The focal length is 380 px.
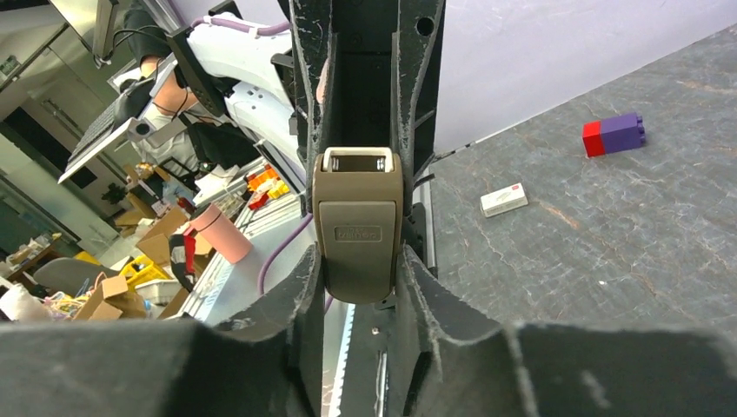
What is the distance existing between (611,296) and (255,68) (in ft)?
1.319

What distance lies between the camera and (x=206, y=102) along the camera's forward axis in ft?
1.655

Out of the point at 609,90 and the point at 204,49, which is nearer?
the point at 204,49

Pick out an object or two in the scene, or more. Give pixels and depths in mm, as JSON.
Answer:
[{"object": "red-and-purple block", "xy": [613, 134], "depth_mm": 447}]

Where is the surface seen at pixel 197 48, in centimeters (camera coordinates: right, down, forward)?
(-19.3, -18.5, 42.7)

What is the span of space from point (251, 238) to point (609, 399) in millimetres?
902

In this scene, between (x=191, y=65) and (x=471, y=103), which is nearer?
(x=191, y=65)

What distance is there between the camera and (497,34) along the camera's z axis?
63.9 cm

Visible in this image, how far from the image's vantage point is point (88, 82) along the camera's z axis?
4147 mm

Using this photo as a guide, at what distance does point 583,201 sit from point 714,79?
24.2 centimetres

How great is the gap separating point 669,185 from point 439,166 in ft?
1.141

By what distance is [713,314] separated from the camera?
0.911ft

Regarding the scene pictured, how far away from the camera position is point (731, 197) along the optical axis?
0.339 meters

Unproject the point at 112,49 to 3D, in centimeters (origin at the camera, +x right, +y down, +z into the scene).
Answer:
(-48.9, -30.8, 71.7)

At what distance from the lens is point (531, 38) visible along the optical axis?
636mm

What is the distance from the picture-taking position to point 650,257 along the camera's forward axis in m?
0.336

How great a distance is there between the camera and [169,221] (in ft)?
9.397

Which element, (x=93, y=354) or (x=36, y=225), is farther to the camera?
(x=36, y=225)
